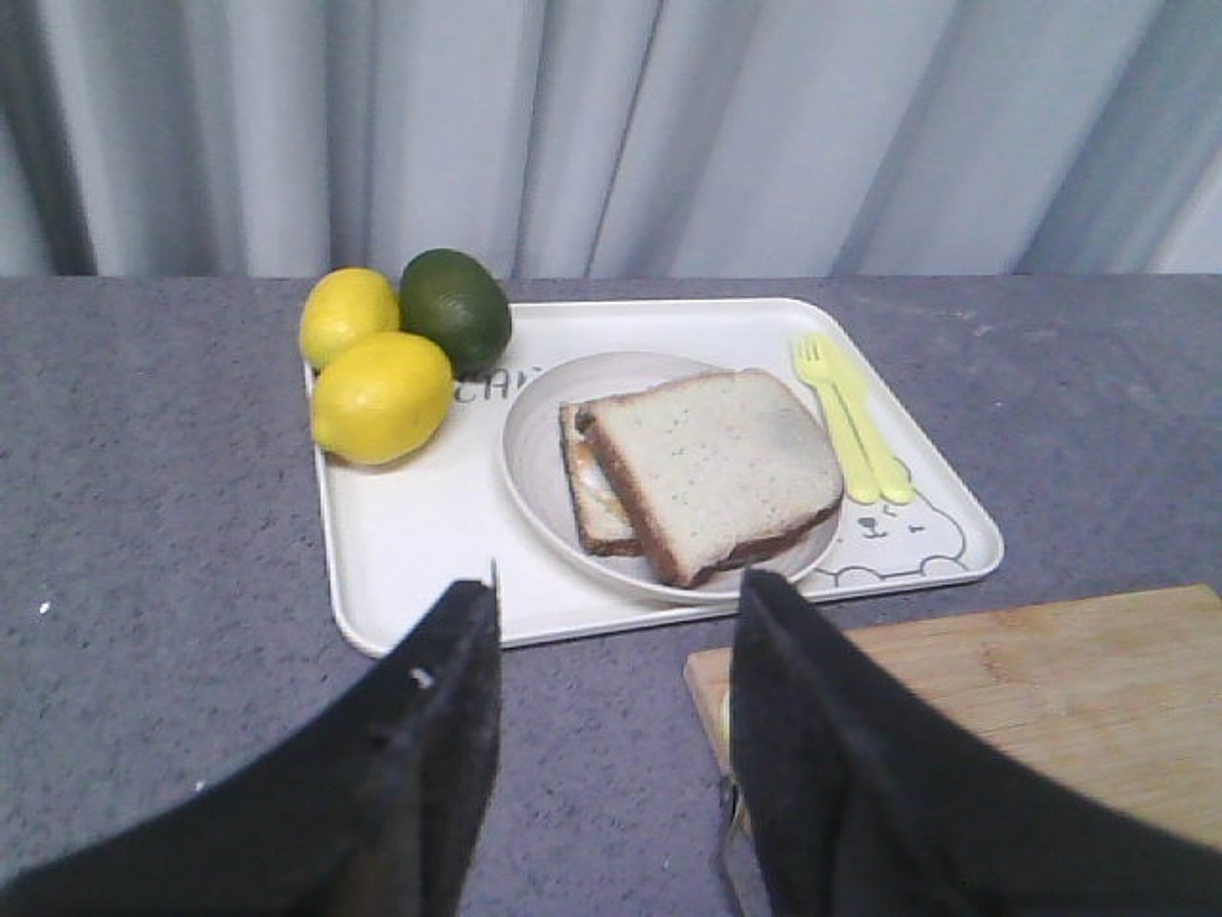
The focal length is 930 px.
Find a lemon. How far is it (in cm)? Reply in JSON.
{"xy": [384, 396], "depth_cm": 48.4}
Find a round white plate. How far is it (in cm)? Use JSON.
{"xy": [531, 463], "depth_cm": 54.3}
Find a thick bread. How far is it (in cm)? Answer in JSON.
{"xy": [604, 533], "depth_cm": 48.3}
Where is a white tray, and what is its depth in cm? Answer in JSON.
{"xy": [422, 524], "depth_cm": 49.2}
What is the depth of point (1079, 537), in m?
0.583
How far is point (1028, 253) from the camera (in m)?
0.840
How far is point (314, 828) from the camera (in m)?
0.066
